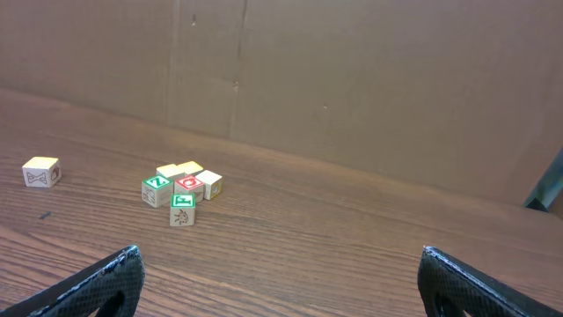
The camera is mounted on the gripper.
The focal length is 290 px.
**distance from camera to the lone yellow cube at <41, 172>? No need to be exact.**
0.38 meters

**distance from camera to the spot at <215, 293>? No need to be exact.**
0.29 meters

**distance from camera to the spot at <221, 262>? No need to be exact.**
0.33 meters

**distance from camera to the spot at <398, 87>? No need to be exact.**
0.56 meters

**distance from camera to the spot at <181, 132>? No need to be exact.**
0.64 meters

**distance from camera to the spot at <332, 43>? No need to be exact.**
0.54 meters

